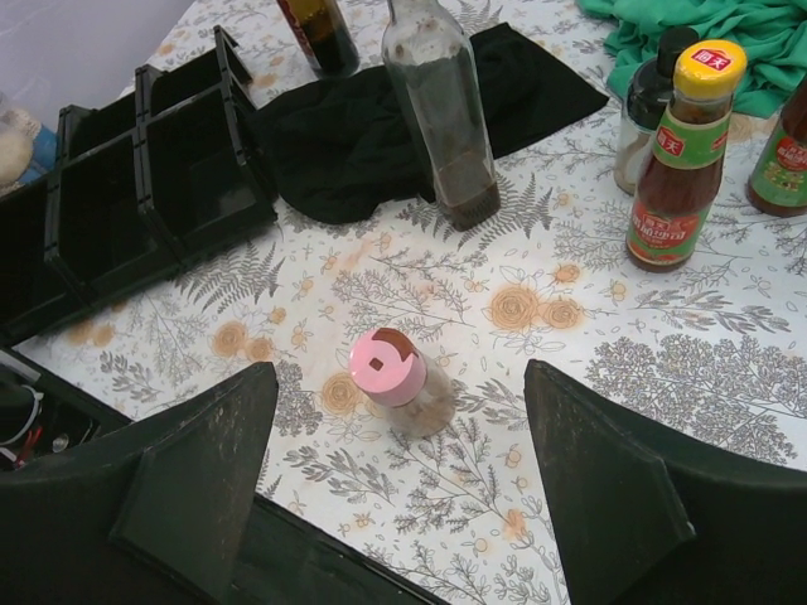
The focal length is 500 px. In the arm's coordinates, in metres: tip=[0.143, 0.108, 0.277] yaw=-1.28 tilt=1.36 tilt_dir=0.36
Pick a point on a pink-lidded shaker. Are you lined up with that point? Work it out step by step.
Pink-lidded shaker: pixel (383, 362)
Spot straight below the gripper: (506, 488)
Error right in the image ≈ -0.062 m
Error up in the image ≈ 0.069 m
Image right, in the arm's axes = (cos(yaw), sin(yaw)) = (cos(-1.28), sin(-1.28)) = (0.287, -0.958)
Image up, in the arm's axes = (-sin(yaw), cos(yaw)) = (0.958, 0.287)
Move = error right × image right + error up × image up = -0.062 × (0.287, -0.958) + 0.069 × (0.958, 0.287) = (0.048, 0.079) m
Target = tip + move = (0.143, 0.108) + (0.048, 0.079) = (0.191, 0.187) m
Length of the move = √(0.048² + 0.079²) = 0.092 m
Lined up (within 0.02 m)? 0.092 ≥ 0.02, so no
